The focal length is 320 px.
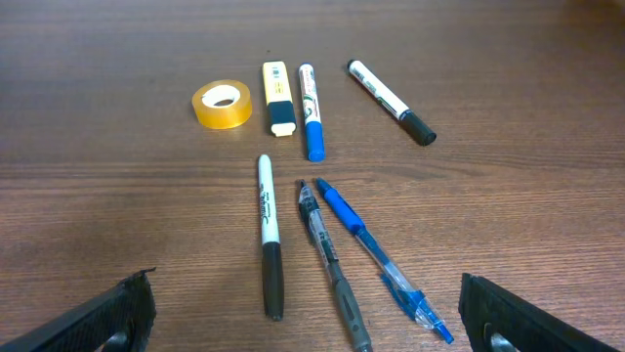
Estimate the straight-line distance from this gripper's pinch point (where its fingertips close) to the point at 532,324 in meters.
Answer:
0.055

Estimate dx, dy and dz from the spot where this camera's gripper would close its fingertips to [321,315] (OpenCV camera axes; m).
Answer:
(0.008, 0.053, 0.104)

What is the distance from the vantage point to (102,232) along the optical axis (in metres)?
0.233

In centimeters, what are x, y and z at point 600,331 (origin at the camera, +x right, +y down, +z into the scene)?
(18.0, 9.7, 19.6)

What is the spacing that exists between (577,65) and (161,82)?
1.643ft

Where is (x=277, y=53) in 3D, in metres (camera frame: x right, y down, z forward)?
(-0.040, -0.151, 0.394)

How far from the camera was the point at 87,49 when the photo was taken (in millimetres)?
392

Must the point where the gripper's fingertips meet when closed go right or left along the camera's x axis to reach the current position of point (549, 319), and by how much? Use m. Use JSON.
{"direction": "right", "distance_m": 0.051}

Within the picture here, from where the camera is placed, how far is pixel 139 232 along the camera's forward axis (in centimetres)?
23.3

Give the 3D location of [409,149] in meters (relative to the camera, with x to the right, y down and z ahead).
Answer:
(0.092, -0.024, 0.293)

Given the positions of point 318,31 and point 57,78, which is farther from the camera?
point 318,31

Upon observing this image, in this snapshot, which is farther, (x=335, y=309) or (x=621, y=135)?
(x=621, y=135)

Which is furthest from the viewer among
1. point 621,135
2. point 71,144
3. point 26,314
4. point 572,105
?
point 572,105

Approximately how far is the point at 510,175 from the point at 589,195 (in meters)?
0.063

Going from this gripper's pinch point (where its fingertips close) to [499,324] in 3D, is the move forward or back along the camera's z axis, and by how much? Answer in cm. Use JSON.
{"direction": "back", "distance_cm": 1.8}

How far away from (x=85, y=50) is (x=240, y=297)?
38.0cm

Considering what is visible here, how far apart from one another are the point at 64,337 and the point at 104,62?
407mm

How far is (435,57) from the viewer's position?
15.59 inches

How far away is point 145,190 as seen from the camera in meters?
0.257

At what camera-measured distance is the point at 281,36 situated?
1.381 ft

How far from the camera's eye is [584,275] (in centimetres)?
21.9

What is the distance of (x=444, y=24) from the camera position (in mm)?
452

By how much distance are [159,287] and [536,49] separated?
0.508 m

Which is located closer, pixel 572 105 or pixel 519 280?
pixel 519 280

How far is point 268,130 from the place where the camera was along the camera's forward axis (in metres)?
0.305

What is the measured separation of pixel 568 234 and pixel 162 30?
19.63 inches

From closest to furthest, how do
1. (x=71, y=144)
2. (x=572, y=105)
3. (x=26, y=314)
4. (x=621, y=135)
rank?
1. (x=26, y=314)
2. (x=71, y=144)
3. (x=621, y=135)
4. (x=572, y=105)
